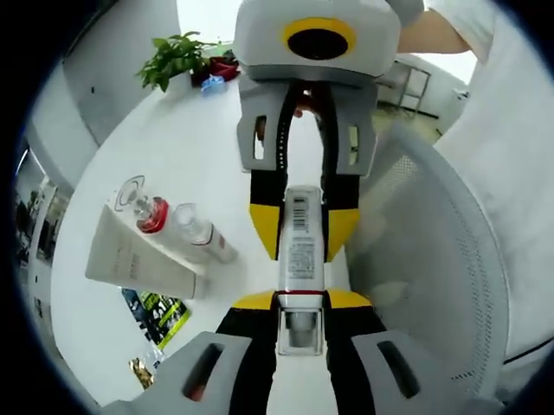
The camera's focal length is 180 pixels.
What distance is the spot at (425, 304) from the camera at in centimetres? 15.4 cm.
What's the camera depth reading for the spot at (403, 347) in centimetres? 4.4 cm.
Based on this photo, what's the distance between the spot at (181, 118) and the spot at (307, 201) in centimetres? 63.6 cm.
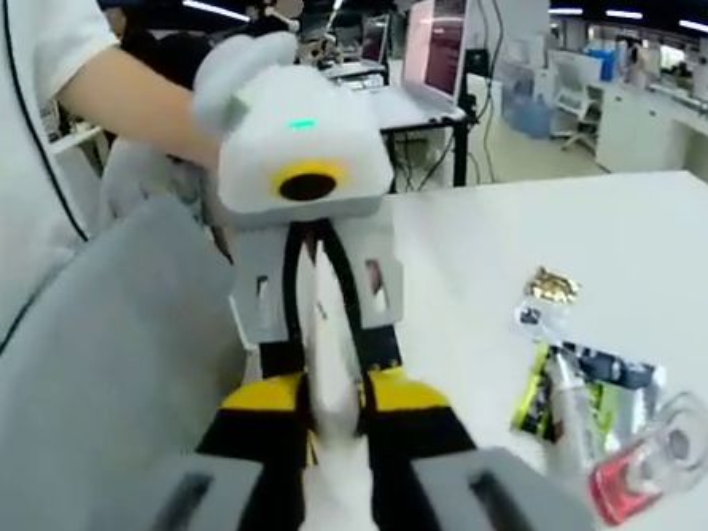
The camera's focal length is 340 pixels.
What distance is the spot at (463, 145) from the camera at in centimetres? 70.9 cm.
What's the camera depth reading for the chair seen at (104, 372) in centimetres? 19.4 cm.
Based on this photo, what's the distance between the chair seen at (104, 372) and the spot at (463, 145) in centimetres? 77.2 cm.
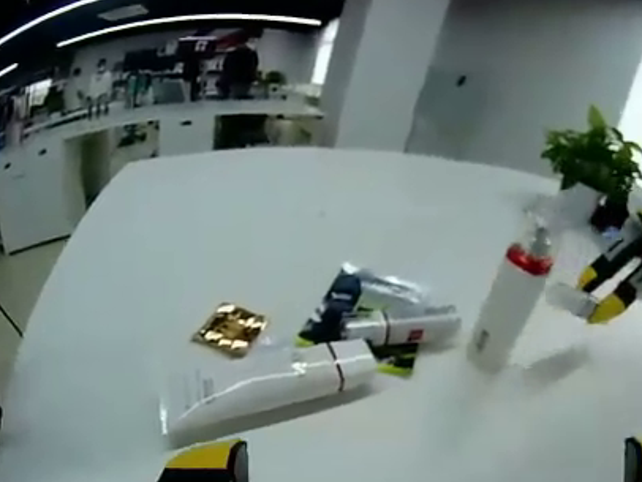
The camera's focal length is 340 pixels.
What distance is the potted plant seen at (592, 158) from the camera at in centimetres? 76.3 cm.
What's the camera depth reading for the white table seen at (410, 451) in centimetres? 21.2 cm.
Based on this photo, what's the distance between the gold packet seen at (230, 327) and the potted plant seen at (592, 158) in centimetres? 106.2 cm.
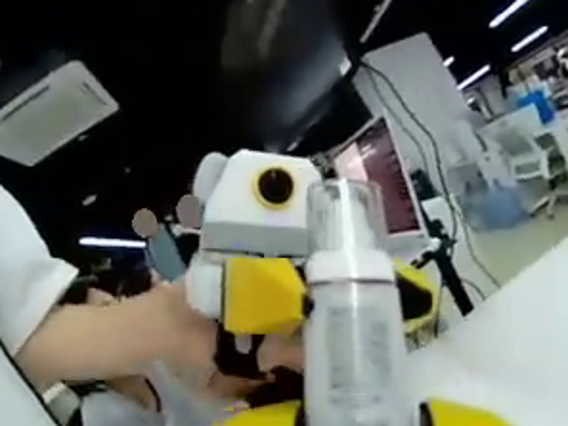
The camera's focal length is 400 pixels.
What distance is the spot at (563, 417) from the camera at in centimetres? 26.5 cm.
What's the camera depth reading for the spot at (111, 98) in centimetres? 283.4 cm.
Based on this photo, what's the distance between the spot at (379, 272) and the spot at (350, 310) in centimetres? 1.6 cm.
